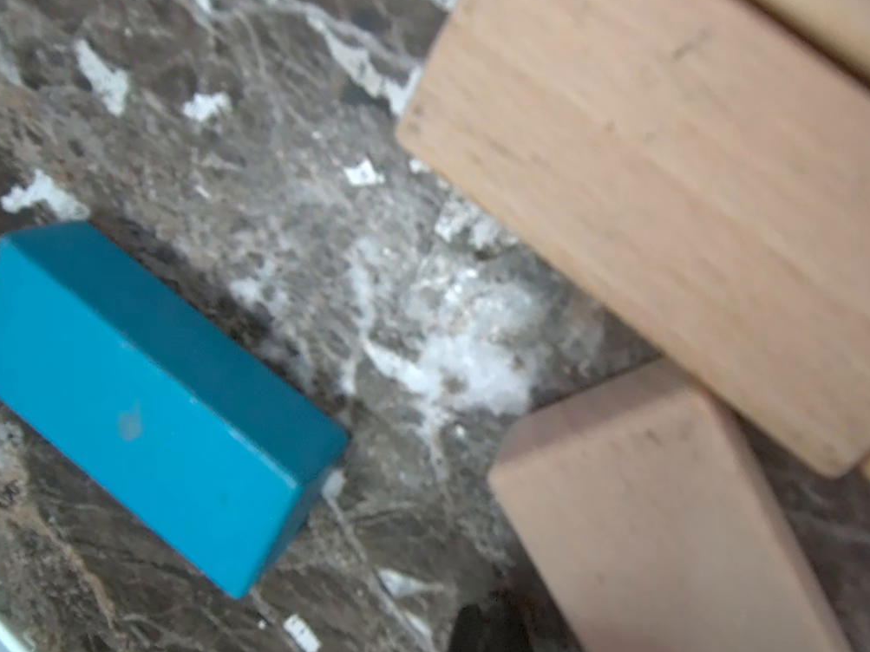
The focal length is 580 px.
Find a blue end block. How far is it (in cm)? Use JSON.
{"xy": [163, 408], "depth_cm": 9.0}
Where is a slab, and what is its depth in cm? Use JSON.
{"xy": [625, 477], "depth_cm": 6.9}
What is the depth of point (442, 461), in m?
0.095
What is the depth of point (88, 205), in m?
0.103
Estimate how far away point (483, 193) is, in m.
0.065
